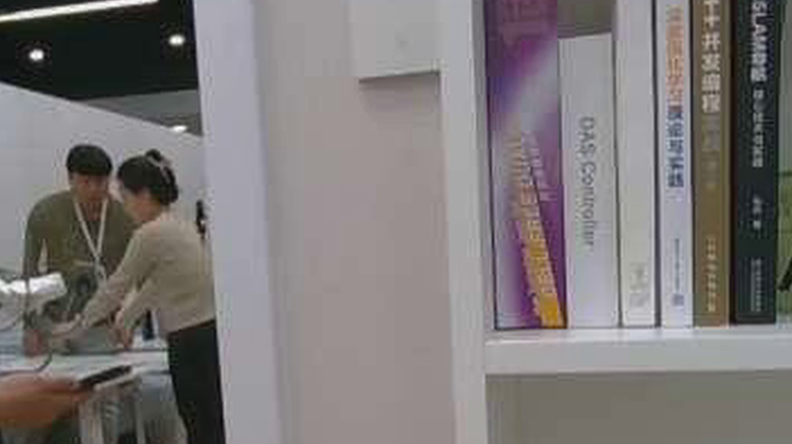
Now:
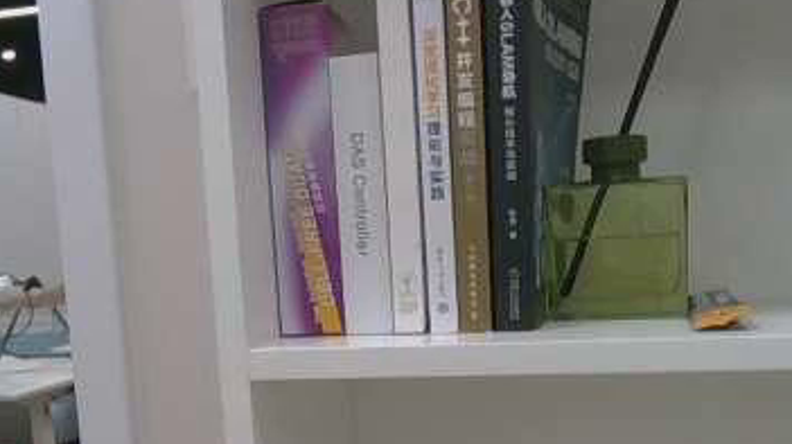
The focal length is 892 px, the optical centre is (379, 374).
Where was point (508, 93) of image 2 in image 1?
[758, 75]
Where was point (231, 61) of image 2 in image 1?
[473, 41]
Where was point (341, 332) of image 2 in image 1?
[562, 325]
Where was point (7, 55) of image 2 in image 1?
[35, 55]
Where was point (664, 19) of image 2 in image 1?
out of view
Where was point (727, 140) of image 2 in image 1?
out of view
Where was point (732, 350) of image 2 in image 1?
out of view
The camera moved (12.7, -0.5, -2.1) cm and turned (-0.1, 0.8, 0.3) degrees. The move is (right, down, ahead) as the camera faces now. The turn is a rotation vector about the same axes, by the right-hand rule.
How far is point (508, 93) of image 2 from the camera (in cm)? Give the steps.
Same point in image 1: (758, 75)
Lens distortion: small
Corrected for the turn = (758, 75) rotated by (0.1, -0.8, -0.3) degrees = (742, 73)
Disparity in x = 742 - 508 = 234 px
Pixels from centre = 742 - 379 = 363 px
Depth = (focal length * move right - pixels from centre * move ahead) / disparity = (892 * 12.7 - 363 * (-2.1)) / 234 = (11328.4 - (-762.3)) / 234 = 12090.7 / 234 = 51.7 cm
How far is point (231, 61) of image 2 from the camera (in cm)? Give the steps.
Same point in image 1: (473, 41)
Lens distortion: small
Corrected for the turn = (473, 41) rotated by (0.1, -0.8, -0.3) degrees = (459, 39)
Disparity in x = 459 - 231 = 228 px
Pixels from centre = 459 - 379 = 80 px
Depth = (focal length * move right - pixels from centre * move ahead) / disparity = (892 * 12.7 - 80 * (-2.1)) / 228 = (11328.4 - (-168)) / 228 = 11496.4 / 228 = 50.4 cm
